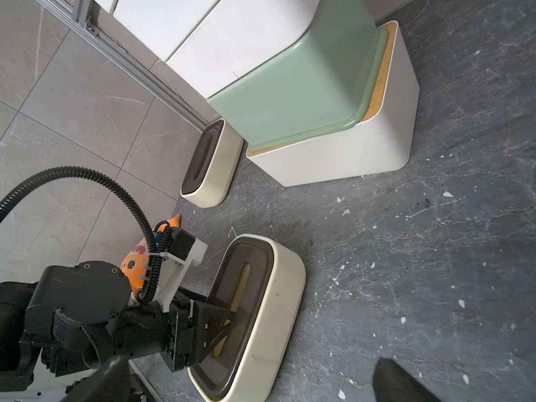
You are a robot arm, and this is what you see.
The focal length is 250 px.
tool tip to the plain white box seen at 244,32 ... 23.4 cm.
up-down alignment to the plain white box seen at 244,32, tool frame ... Up 12.9 cm.
